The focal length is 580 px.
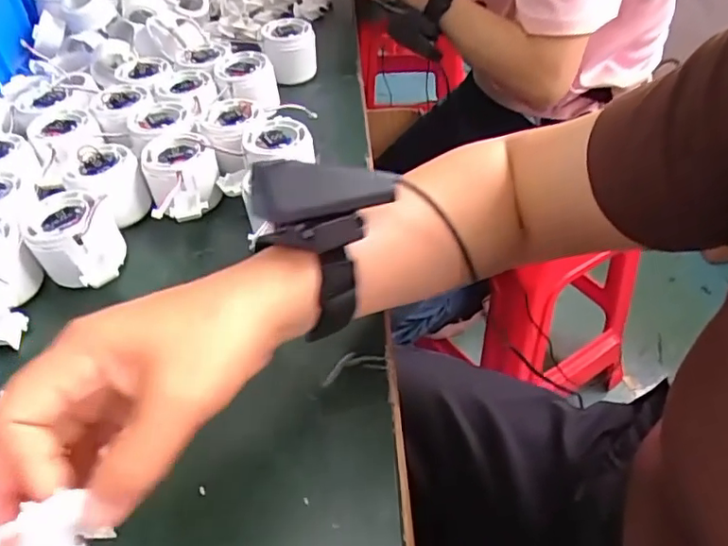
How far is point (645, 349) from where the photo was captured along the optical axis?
1.311 m

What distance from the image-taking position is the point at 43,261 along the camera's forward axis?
0.417 meters

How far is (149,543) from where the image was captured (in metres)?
0.300

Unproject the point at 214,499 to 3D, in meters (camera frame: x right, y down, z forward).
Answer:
(-0.081, 0.123, 0.315)

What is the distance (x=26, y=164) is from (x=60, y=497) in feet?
1.154

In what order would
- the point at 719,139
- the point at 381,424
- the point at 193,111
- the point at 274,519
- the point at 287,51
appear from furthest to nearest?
the point at 287,51
the point at 193,111
the point at 381,424
the point at 274,519
the point at 719,139

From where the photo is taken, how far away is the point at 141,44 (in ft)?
2.056

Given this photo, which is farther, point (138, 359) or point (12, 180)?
point (12, 180)

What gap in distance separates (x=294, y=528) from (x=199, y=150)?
0.986 feet

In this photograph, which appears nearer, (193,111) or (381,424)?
(381,424)

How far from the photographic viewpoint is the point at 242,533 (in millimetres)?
304

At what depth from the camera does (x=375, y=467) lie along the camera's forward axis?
326 millimetres

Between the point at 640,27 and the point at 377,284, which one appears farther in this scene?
the point at 640,27

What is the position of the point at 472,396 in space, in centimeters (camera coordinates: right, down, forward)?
(10.1, 11.5, 54.5)

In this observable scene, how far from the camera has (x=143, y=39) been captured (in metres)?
0.632

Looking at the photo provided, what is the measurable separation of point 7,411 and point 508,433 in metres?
0.400

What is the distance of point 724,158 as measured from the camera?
0.236 metres

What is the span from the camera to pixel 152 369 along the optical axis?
23.9 cm

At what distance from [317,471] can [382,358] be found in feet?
0.278

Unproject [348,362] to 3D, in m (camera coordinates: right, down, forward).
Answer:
(-0.010, 0.058, 0.375)

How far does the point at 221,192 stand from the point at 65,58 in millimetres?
339

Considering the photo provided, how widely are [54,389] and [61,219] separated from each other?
22.4 cm

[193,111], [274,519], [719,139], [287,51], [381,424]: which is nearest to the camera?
[719,139]
